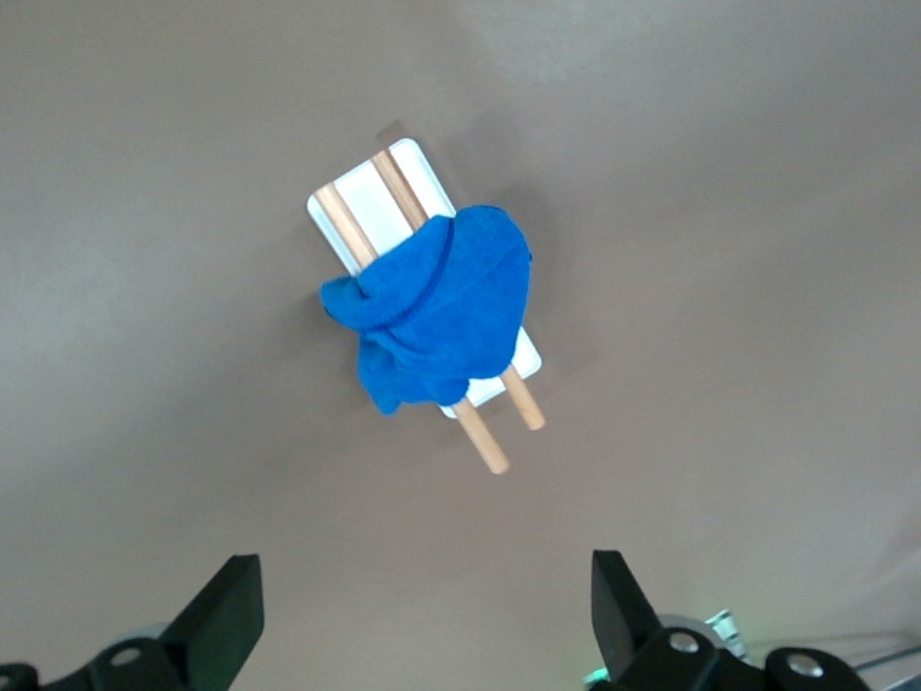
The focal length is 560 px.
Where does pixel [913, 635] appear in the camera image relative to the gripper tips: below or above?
Below.
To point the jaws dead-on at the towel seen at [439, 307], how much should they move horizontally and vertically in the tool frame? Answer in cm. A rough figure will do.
1 cm to the left, 7 cm up.
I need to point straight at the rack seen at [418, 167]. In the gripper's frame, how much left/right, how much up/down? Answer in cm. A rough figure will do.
3 cm to the left, 19 cm up.
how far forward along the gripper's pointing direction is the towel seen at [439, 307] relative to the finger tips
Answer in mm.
Approx. 209 mm.
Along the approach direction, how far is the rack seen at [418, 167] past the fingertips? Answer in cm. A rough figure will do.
Approx. 32 cm.
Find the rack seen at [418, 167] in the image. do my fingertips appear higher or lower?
Lower.
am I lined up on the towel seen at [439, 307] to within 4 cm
No.
